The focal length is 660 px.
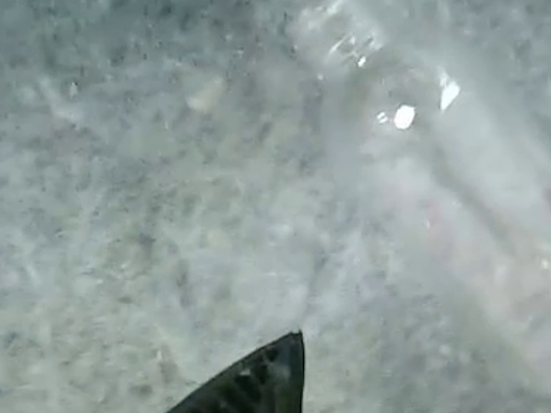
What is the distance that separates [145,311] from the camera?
193mm

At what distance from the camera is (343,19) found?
0.550 feet

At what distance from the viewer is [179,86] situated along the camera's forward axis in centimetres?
17.4

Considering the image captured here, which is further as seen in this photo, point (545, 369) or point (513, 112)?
point (545, 369)

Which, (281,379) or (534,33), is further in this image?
(534,33)

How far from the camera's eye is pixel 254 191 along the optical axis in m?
0.18

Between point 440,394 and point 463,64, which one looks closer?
point 463,64

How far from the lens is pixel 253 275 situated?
189 mm

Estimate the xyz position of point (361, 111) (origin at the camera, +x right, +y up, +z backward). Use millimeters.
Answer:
(22, 25, -174)

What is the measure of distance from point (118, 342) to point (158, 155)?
0.06 metres

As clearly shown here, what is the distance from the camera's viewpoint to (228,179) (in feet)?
0.59

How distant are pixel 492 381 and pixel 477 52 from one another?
10.0 cm

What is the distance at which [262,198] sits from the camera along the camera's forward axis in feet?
0.60

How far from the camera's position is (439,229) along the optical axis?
184mm

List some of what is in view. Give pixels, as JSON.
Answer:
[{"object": "uncapped clear bottle", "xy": [469, 192]}]

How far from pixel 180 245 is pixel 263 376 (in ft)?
0.27

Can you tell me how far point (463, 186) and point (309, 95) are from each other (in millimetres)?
49

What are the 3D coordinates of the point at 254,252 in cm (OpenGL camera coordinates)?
(-0.6, -1.3, -18.7)
